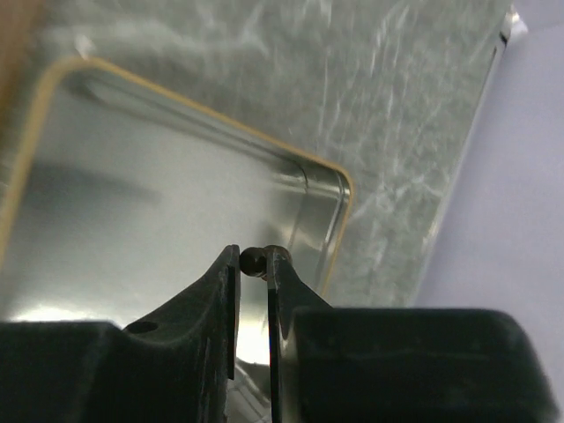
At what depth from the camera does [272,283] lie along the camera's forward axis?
106 mm

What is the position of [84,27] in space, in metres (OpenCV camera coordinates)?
(-0.109, -0.101, 0.205)

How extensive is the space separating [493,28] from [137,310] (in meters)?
0.43

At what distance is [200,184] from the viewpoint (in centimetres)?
25.2

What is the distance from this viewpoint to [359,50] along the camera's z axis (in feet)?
1.01

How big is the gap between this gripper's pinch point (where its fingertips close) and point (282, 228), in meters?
0.14

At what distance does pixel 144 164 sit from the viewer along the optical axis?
0.758 feet

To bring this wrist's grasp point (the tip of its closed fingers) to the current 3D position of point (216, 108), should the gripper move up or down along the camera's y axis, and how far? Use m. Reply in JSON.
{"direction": "up", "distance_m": 0.086}

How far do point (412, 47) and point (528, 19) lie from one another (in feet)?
0.63

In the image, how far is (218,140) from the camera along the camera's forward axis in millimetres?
254

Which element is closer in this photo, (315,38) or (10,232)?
(10,232)

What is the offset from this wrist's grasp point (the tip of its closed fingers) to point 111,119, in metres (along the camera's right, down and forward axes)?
(-0.089, -0.071, 0.068)

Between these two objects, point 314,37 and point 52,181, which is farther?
point 314,37

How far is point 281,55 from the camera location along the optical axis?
0.894 feet

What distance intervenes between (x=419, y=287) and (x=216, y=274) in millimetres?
358

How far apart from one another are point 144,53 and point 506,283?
0.38 meters

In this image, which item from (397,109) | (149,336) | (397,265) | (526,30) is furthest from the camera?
(526,30)

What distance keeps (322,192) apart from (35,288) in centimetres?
18.8

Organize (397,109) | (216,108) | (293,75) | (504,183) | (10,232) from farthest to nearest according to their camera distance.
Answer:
(504,183), (397,109), (293,75), (216,108), (10,232)

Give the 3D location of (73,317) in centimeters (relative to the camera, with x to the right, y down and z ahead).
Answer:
(-12.4, 6.3, 22.3)

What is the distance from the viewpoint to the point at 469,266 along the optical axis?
409 millimetres

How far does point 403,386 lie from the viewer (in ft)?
0.10

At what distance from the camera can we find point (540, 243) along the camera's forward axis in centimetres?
36.4

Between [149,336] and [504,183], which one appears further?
[504,183]

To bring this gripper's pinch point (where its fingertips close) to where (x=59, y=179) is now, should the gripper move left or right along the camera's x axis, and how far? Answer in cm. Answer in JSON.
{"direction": "left", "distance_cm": 11.4}

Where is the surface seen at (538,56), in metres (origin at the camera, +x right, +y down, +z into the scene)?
(0.282, -0.170, 0.424)

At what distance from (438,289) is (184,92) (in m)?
0.34
